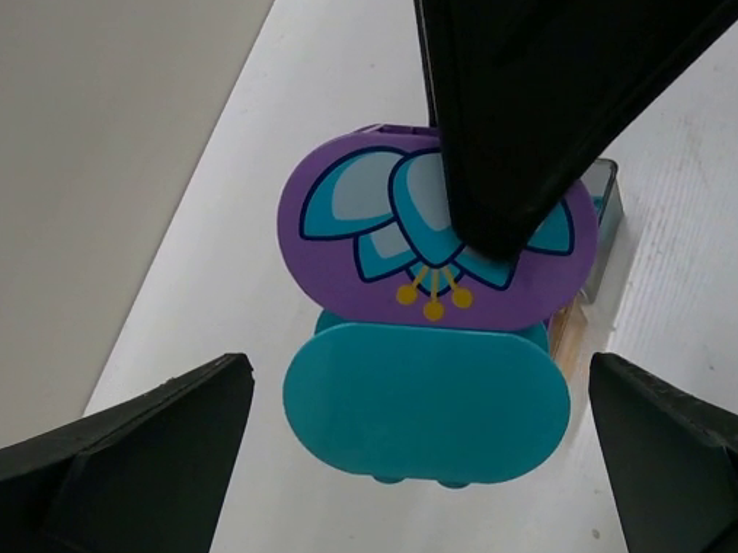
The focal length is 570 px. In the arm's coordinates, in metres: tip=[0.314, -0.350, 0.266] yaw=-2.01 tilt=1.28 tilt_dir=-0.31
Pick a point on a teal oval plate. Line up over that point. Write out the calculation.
Teal oval plate: at (454, 408)
Spot straight below the gripper: (415, 365)
Gap right in the picture: about 0.020 m
Gap up in the picture: about -0.016 m
Picture right, in the arm's axes = (cos(yaw), sin(yaw)) = (cos(-2.01), sin(-2.01)) = (-0.425, -0.905)
Picture up, in the arm's axes = (-sin(yaw), cos(yaw)) = (0.905, -0.425)
Move = gap right * picture right + gap up * picture up = 0.020 * (-0.425, -0.905) + (-0.016) * (0.905, -0.425) = (-0.023, -0.011) m
New position = tip + move = (0.314, -0.350) + (-0.023, -0.011) = (0.291, -0.361) m
Length of the move = sqrt((-0.023)^2 + (-0.011)^2) = 0.025 m
Already lined up (within 0.02 m)? 0.025 >= 0.02, so no
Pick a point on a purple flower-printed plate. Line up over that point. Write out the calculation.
Purple flower-printed plate: at (370, 245)
Spot straight below the gripper: (415, 365)
Gap right in the picture: about 0.013 m (measured parallel to the ground, though from here the point appears left of the landing spot)
Gap up in the picture: about 0.013 m
Picture right, in the arm's axes = (cos(yaw), sin(yaw)) = (cos(-2.01), sin(-2.01)) = (-0.425, -0.905)
Picture up, in the arm's axes = (-sin(yaw), cos(yaw)) = (0.905, -0.425)
Move = gap right * picture right + gap up * picture up = 0.013 * (-0.425, -0.905) + 0.013 * (0.905, -0.425) = (0.006, -0.017) m
New position = tip + move = (0.314, -0.350) + (0.006, -0.017) = (0.320, -0.367) m
Length of the move = sqrt(0.006^2 + (-0.017)^2) = 0.018 m
Already lined up (within 0.02 m)? 0.018 < 0.02, so yes
